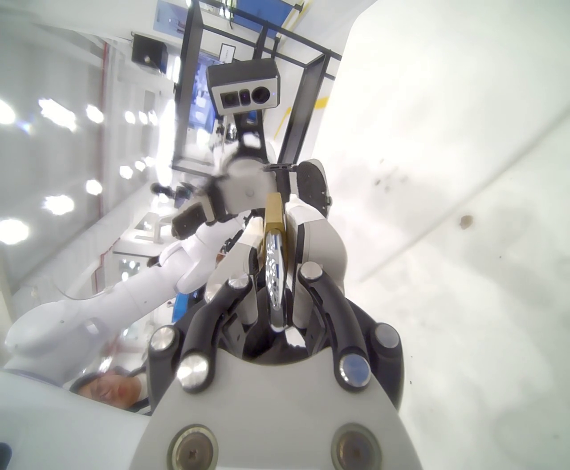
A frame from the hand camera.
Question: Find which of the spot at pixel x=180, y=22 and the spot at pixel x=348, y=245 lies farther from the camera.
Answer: the spot at pixel x=180, y=22

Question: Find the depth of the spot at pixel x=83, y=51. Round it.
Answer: 3.1 m

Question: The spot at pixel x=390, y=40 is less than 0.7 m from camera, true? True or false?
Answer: true

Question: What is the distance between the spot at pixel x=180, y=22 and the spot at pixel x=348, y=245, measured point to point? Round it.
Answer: 4.6 m

